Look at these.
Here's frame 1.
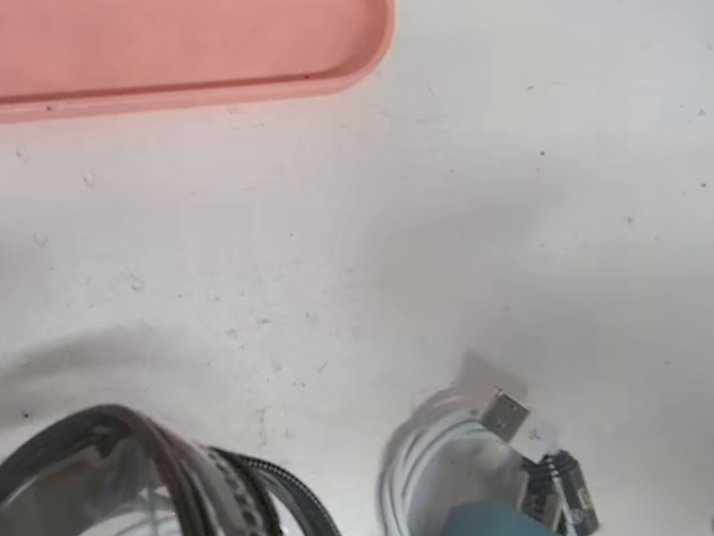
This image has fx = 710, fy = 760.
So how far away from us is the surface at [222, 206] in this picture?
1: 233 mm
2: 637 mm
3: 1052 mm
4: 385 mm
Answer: 1: 233 mm
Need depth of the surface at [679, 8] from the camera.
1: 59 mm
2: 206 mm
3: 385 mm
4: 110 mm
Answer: 3: 385 mm
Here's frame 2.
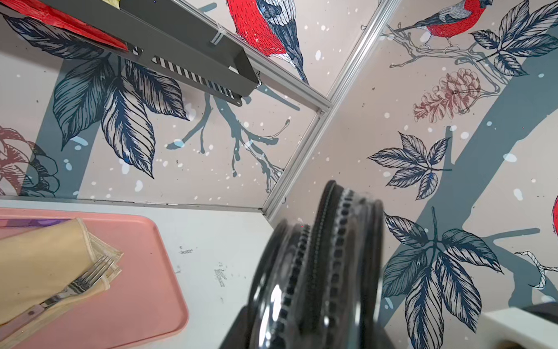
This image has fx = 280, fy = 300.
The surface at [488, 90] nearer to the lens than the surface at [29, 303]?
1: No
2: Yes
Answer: 1: No
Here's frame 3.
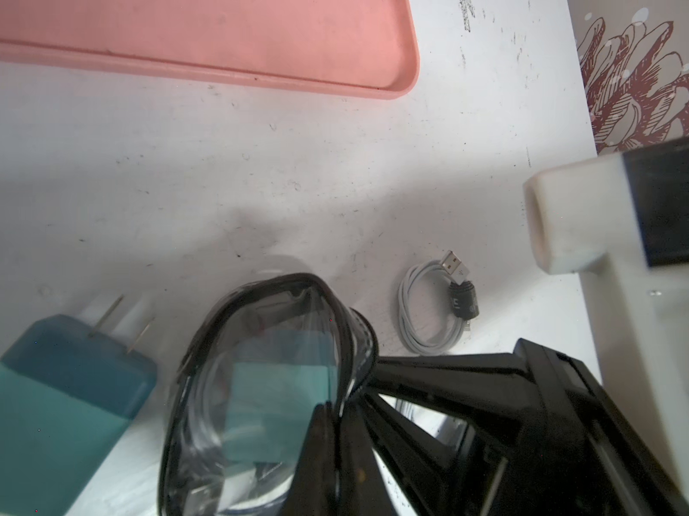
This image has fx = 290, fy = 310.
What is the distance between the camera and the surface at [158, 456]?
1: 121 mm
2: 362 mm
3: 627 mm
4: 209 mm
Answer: 1: 121 mm
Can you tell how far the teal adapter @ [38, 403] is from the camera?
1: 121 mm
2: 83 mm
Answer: 2: 83 mm
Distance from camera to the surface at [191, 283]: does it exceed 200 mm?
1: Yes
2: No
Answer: 2: No
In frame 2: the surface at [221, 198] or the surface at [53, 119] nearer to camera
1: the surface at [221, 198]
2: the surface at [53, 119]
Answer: 2: the surface at [53, 119]
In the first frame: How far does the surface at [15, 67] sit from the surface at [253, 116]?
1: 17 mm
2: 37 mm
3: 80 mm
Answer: 3: 80 mm
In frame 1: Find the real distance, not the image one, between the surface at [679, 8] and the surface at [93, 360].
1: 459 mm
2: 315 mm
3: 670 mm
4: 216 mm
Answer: 2: 315 mm
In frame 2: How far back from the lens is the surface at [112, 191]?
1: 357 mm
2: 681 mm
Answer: 2: 681 mm
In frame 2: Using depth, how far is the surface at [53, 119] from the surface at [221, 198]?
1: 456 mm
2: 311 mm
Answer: 1: 456 mm
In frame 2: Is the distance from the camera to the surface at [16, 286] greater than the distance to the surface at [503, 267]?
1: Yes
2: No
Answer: 2: No
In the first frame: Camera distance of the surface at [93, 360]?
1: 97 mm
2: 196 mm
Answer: 2: 196 mm
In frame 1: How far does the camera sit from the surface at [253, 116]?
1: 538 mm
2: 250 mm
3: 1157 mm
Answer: 2: 250 mm
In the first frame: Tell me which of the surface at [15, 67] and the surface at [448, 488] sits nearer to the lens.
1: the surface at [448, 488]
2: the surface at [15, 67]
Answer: 2: the surface at [15, 67]
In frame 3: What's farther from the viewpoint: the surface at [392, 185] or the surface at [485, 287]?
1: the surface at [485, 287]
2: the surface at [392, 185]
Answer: 1: the surface at [485, 287]
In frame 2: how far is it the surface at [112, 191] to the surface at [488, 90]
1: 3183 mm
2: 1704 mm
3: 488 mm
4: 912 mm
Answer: 4: 912 mm
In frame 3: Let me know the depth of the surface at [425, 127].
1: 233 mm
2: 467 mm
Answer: 1: 233 mm
